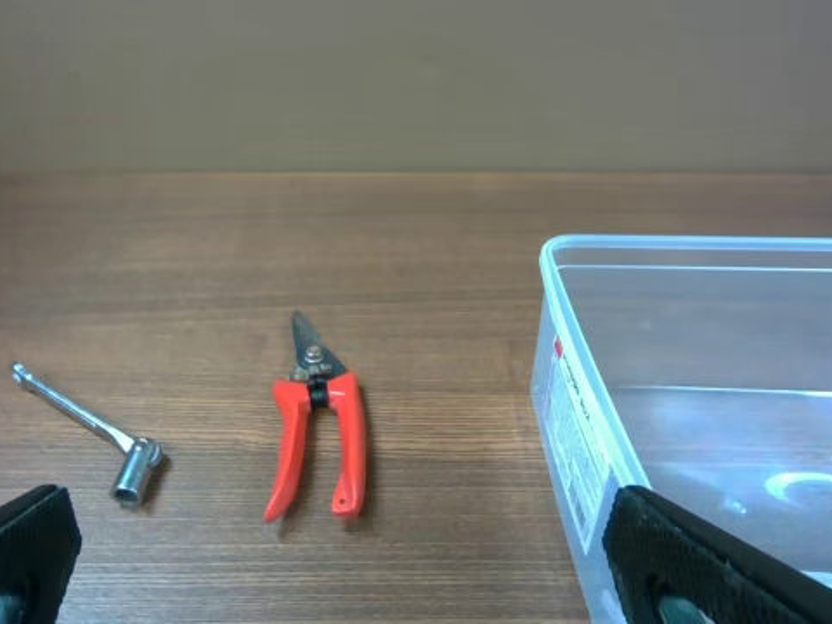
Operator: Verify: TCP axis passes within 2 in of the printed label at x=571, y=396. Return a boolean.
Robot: false
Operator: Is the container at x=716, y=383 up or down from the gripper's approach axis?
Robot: down
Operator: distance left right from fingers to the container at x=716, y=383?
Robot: 8.7 in to the right
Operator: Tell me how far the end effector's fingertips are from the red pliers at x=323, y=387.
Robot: 9.6 in
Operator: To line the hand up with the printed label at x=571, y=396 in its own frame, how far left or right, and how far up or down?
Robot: 3.6 in to the right and 2.2 in down
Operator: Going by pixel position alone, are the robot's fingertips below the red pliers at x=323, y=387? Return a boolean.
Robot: true
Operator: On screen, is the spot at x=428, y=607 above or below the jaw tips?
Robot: below
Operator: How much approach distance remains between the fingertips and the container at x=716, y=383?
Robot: 8.3 in
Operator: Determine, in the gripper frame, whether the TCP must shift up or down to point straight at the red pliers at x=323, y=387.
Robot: down
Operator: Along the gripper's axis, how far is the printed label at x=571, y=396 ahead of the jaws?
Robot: 4.6 in
